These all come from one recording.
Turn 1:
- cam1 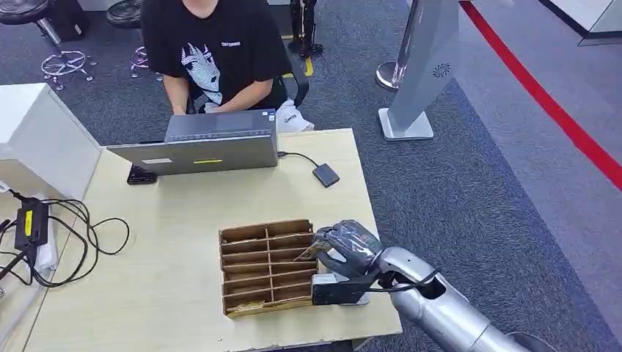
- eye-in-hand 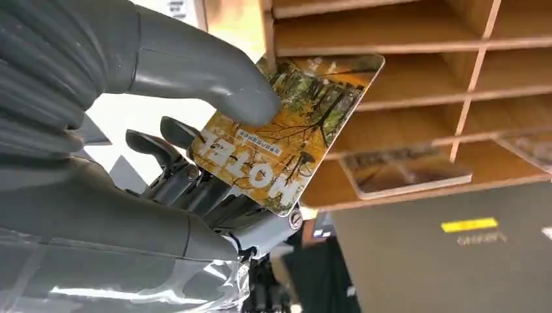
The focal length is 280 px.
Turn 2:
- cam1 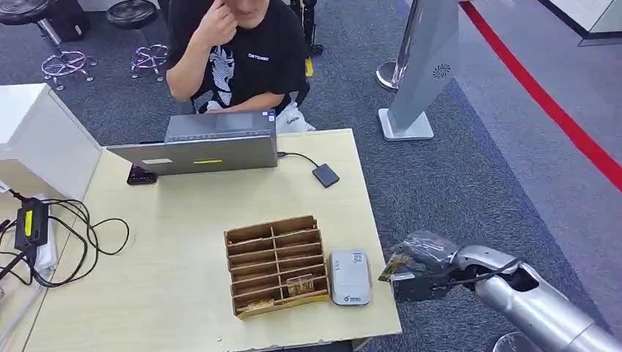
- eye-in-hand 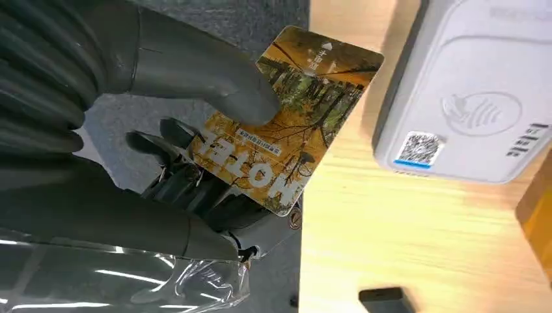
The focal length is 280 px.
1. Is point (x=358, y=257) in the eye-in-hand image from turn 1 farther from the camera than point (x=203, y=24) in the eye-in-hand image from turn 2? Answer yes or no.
no
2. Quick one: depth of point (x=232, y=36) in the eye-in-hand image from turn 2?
approx. 86.6 cm
